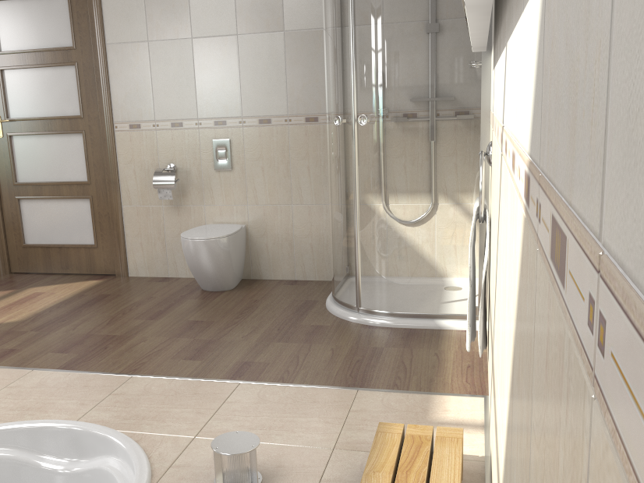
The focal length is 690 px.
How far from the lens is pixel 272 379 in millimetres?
2905

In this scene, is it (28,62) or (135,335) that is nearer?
(135,335)

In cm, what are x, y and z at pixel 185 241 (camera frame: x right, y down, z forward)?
(-82, 0, 414)

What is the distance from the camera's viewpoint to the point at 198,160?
4.54 metres

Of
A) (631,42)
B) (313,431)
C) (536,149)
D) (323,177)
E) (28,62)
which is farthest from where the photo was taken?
(28,62)

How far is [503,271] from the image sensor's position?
1.36 metres

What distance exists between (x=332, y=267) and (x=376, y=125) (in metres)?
0.88

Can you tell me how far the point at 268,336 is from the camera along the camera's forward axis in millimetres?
3451

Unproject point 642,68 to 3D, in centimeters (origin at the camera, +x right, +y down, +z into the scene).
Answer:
(10, -5, 22)

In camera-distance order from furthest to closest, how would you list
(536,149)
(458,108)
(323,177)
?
1. (323,177)
2. (458,108)
3. (536,149)

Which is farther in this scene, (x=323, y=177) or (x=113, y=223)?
(x=113, y=223)

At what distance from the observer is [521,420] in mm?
744

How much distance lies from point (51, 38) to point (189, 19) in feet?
3.32

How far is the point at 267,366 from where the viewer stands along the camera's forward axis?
3055 mm

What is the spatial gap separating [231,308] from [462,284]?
1.33 meters

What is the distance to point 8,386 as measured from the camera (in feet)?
9.56

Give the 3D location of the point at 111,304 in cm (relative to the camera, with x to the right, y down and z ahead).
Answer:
(-127, 38, 412)

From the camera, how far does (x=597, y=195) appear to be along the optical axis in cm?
29

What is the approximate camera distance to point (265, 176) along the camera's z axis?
446cm

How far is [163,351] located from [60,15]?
2600 millimetres

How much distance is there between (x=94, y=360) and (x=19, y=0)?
2773 mm

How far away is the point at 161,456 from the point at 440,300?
1.70m
